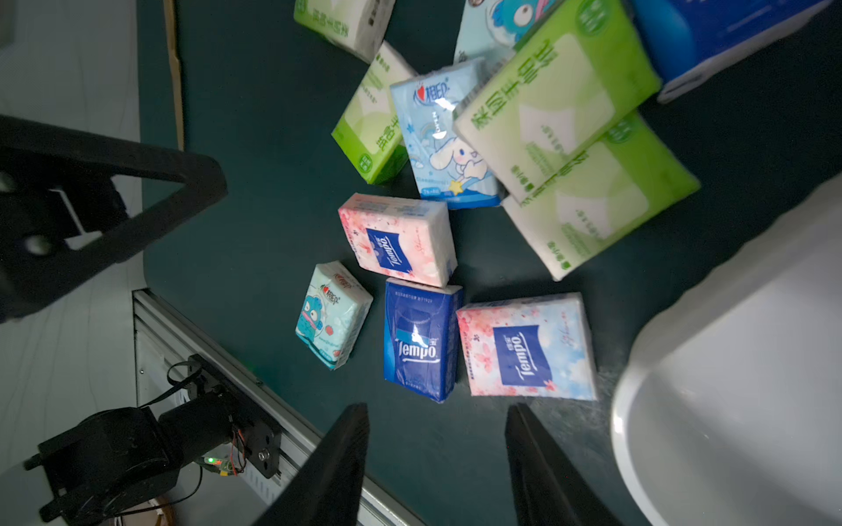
<question>Compute the distance along the gripper's forward axis from the finger tips to the dark blue packet seen at <421, 339>. I need it in millimetres. Number only.</question>
<answer>97</answer>
<question>Along the approach axis only, how far from the fingertips to the pink packet seen at <528, 350>? I need it in millimetres. Number only.</question>
<answer>69</answer>
<question>Do I correct left or right to get aligned with the pink packet seen at <528, 350>?</question>
<answer>right</answer>
